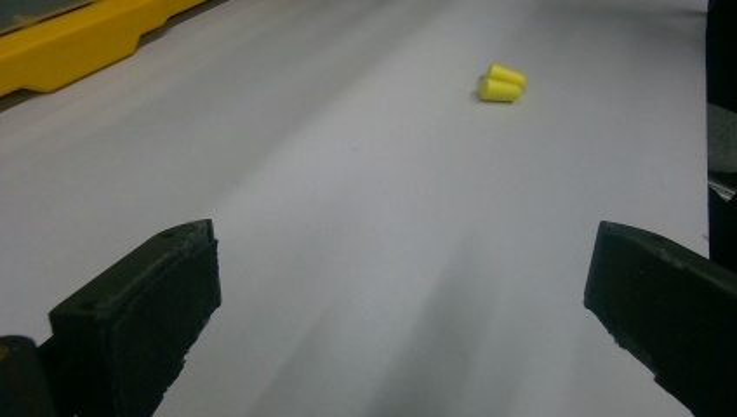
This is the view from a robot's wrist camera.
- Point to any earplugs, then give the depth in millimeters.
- x=501, y=82, 222 mm
